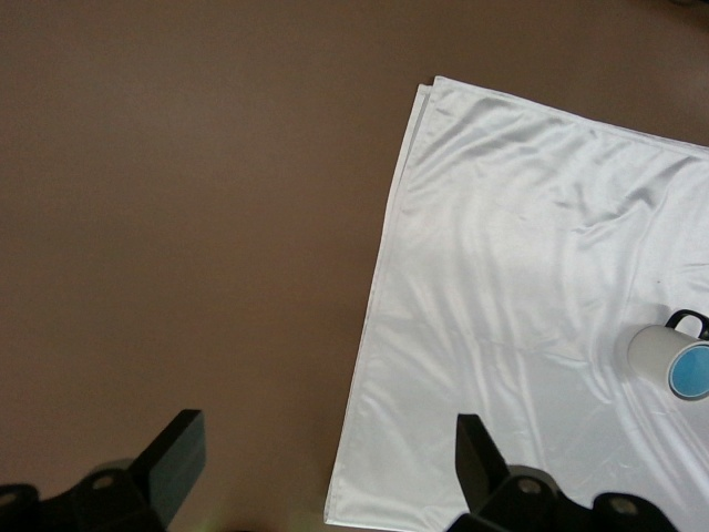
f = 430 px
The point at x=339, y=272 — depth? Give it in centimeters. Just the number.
61.8
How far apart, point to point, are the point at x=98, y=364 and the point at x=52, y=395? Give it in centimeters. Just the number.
8.3
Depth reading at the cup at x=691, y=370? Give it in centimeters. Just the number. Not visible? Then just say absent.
62.4
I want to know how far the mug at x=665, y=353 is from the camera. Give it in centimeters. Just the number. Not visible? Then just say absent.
61.6
